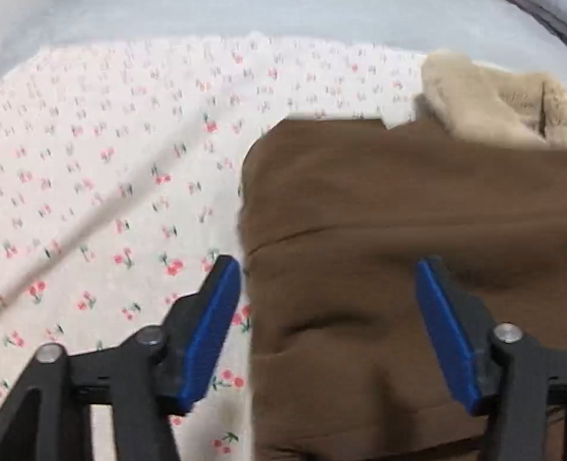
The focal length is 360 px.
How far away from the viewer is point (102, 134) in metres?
0.304

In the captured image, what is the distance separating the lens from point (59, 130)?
31.0 cm

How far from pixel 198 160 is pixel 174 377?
23.3 cm

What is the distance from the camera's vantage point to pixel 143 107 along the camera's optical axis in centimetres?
33.4

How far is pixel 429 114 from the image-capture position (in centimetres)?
35.5

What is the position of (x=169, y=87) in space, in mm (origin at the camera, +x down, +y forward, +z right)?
(-150, 362, -128)

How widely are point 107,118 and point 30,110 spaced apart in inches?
5.04

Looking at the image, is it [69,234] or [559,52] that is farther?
[559,52]

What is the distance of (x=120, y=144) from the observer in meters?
0.294

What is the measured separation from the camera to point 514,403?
5.3 cm

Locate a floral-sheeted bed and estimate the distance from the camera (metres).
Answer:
(65,165), 0.276 metres

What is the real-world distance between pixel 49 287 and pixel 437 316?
8.88 inches

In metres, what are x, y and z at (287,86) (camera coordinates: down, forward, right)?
(-0.153, 0.369, 0.002)

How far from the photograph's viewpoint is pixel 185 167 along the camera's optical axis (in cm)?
27.6

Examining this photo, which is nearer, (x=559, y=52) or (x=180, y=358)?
(x=180, y=358)

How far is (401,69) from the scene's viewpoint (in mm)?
413

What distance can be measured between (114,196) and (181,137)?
0.083 metres

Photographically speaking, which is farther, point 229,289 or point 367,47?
point 367,47
